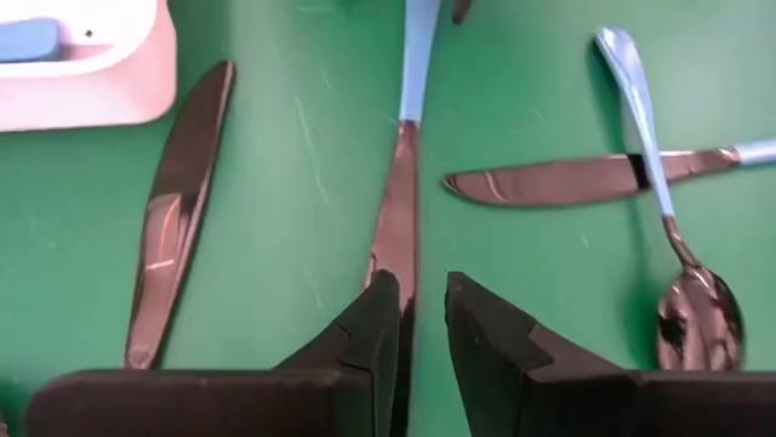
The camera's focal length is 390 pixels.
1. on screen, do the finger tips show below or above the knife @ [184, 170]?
below
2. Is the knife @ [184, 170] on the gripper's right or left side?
left
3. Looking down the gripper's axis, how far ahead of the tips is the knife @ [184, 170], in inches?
2.0 in
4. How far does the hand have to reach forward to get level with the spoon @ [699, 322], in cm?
2.4 cm
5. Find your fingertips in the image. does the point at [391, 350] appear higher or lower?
lower
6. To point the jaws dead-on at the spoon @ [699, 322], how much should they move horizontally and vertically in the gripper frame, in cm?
right by 10.1 cm and down by 2.7 cm
